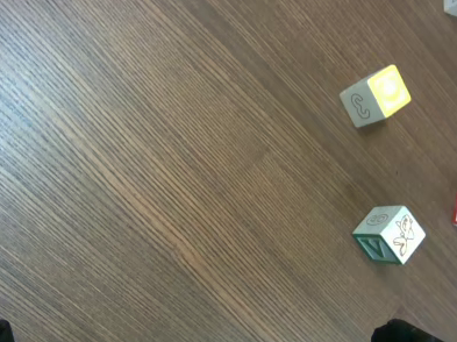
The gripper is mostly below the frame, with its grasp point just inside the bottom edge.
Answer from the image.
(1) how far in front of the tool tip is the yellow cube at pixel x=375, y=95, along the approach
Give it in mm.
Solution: ~199 mm
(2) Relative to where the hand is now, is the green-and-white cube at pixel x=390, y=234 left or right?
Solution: right
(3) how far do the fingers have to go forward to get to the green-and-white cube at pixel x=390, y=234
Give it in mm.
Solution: ~153 mm
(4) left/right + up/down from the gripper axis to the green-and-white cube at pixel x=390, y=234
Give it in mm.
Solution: right: 131 mm, then down: 58 mm
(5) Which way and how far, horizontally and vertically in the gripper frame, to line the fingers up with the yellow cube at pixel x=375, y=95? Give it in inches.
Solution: right: 4.8 in, then up: 1.0 in
